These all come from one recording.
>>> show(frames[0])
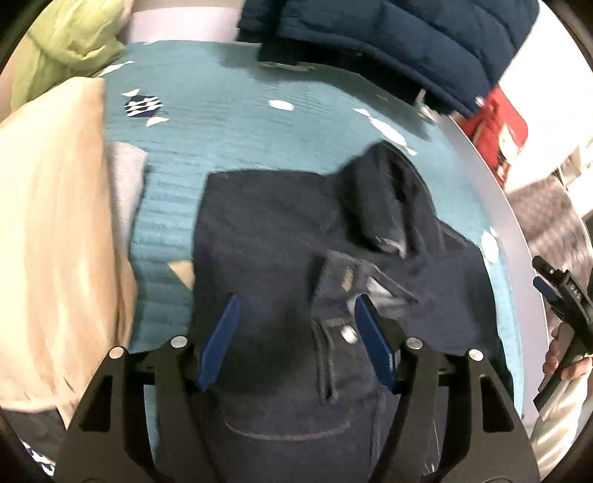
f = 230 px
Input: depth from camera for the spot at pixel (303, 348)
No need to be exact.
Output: Its depth is about 17 centimeters.
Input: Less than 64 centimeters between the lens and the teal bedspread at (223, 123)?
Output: Yes.
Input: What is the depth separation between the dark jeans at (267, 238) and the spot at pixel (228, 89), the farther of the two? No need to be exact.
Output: Depth difference is 13 centimeters.
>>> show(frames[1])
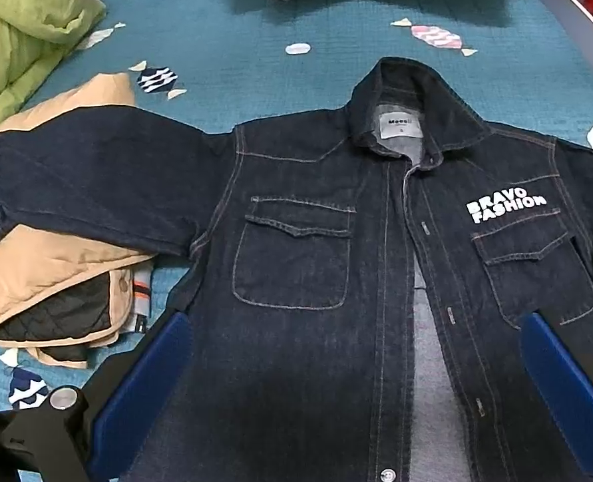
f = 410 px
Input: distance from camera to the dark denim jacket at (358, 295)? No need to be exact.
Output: The dark denim jacket at (358, 295) sits about 41 centimeters away.
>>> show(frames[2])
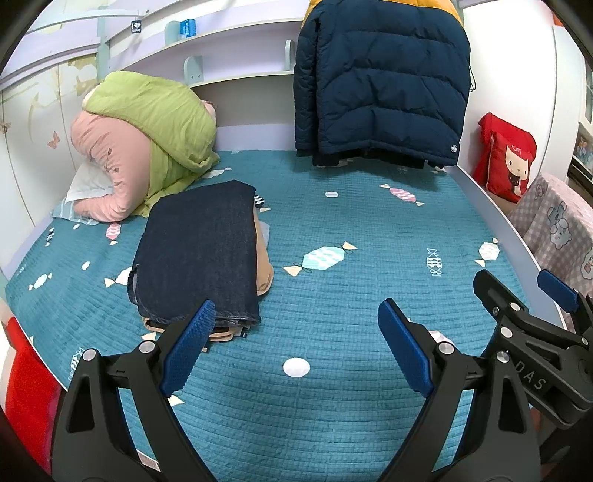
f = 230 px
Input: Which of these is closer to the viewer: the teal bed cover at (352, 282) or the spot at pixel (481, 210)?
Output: The teal bed cover at (352, 282), it seems.
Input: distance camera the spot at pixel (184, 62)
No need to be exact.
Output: It's roughly 75 centimeters from the lens.
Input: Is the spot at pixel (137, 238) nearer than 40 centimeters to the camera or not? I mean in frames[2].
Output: No.
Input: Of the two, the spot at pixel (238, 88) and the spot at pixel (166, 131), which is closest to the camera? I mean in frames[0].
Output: The spot at pixel (166, 131) is closer.
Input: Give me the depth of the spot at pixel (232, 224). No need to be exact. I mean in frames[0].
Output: It's roughly 20 centimeters from the lens.
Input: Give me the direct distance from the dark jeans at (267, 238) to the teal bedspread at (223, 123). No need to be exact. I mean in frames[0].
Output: Approximately 20 centimeters.
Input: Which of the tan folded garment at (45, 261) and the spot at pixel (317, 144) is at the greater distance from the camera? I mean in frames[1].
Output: The farther one is the spot at pixel (317, 144).
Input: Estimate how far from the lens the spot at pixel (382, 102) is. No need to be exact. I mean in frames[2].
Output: That's 60 centimeters.
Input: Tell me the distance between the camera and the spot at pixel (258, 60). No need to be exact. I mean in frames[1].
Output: About 66 centimeters from the camera.
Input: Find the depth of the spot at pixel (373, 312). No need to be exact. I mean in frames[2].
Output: Approximately 40 centimeters.
